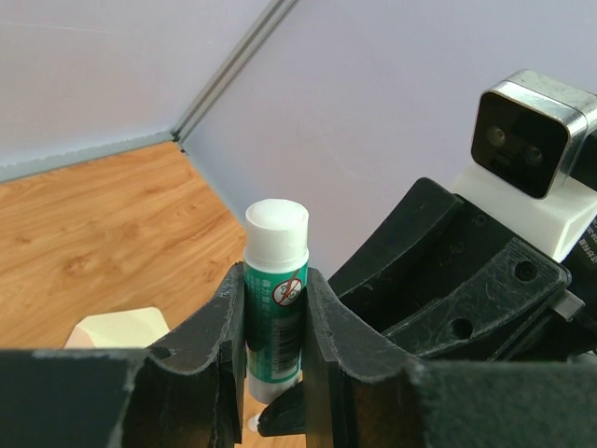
**Question:** Distance of the surface at (108, 293) from the lens? Answer in a sentence.
**Answer:** The depth is 558 millimetres.

**Question:** Distance of the surface at (300, 402) from the lens? Answer in a sentence.
**Answer:** The depth is 135 millimetres.

**Question:** Distance of the surface at (161, 278) from the lens? Answer in a sentence.
**Answer:** The depth is 639 millimetres.

**Question:** Distance of the surface at (594, 179) from the lens? Answer in a sentence.
**Answer:** The depth is 160 millimetres.

**Question:** Distance of the surface at (272, 95) from the lens? Answer in a sentence.
**Answer:** The depth is 818 millimetres.

**Question:** Distance of the surface at (104, 297) from the lens? Answer in a sentence.
**Answer:** The depth is 553 millimetres.

**Question:** How far apart, point to point, are the surface at (99, 144) and the surface at (108, 293)? Answer in a sentence.
**Answer:** It comes to 309 millimetres.

